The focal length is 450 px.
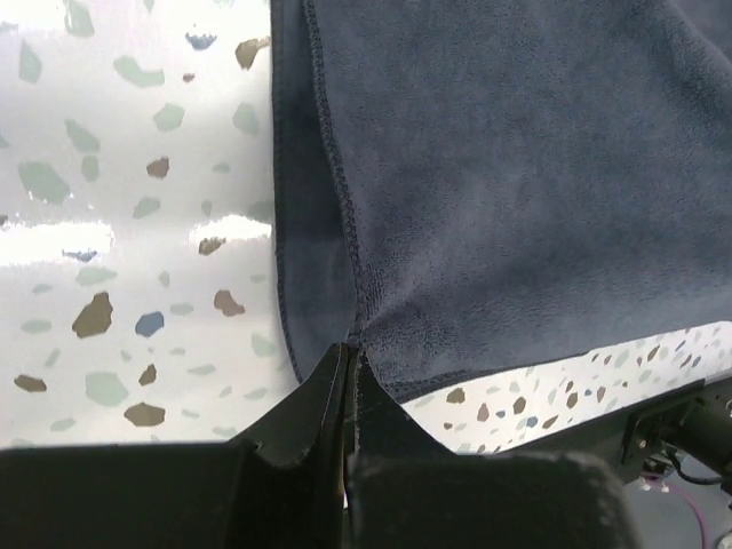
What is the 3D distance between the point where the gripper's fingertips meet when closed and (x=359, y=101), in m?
0.108

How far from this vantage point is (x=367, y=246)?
17.7cm

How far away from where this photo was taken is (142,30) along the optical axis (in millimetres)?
186

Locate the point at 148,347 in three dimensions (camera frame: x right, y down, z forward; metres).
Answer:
(-0.121, 0.037, 0.238)

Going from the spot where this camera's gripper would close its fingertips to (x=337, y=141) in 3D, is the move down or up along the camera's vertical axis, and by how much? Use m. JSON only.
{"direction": "up", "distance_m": 0.081}

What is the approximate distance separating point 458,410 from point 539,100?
0.242 m

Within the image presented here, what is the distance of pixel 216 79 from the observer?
0.204 metres

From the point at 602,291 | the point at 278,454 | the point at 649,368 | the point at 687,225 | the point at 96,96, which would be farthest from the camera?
the point at 649,368

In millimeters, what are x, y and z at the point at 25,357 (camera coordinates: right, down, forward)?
(-169, 39, 214)

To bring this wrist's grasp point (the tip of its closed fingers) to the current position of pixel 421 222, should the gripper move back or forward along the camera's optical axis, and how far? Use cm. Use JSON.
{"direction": "forward", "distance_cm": 4.2}

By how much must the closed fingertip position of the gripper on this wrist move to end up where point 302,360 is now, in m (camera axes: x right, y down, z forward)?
(-0.035, 0.026, 0.125)

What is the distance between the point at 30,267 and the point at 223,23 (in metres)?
0.141

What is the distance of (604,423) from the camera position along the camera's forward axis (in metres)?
0.468

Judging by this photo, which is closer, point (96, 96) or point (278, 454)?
point (278, 454)

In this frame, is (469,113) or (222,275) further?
(222,275)

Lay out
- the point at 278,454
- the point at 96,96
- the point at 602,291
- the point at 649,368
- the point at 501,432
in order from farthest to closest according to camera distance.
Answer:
the point at 649,368 > the point at 501,432 > the point at 602,291 > the point at 96,96 > the point at 278,454

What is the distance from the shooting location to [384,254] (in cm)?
18.0

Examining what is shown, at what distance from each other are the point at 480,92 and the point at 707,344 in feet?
1.553

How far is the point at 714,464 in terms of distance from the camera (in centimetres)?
47.8

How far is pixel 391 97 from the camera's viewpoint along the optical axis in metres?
0.194

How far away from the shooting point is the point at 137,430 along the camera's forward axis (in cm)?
25.3

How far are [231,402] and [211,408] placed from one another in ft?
0.040

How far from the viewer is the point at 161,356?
0.243 m

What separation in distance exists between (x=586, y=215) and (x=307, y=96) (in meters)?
0.155

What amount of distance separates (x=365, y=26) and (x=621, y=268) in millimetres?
170

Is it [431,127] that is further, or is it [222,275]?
[222,275]

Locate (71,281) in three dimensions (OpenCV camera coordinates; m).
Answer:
(-0.144, 0.002, 0.210)
